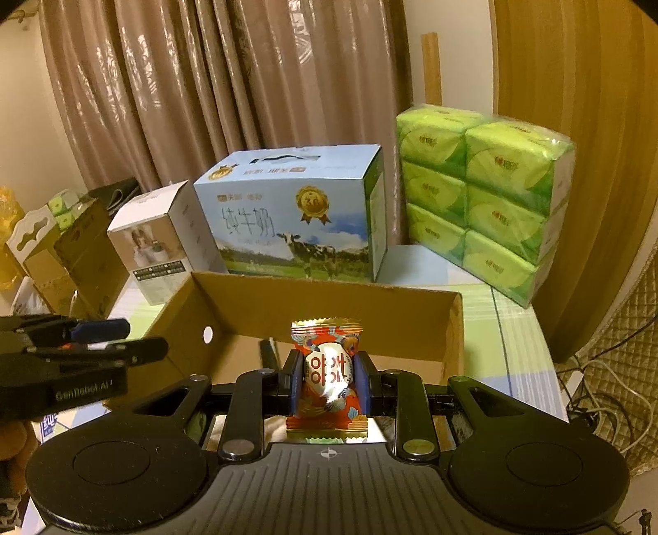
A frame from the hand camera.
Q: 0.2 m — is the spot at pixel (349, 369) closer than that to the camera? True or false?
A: True.
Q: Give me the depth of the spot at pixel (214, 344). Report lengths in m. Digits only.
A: 0.439
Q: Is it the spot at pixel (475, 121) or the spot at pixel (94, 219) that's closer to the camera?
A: spot at pixel (475, 121)
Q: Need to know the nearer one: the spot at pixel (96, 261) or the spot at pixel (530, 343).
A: spot at pixel (530, 343)
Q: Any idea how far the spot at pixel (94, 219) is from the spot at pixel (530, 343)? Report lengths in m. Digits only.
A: 1.479
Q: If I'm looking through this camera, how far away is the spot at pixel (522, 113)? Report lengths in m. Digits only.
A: 0.361
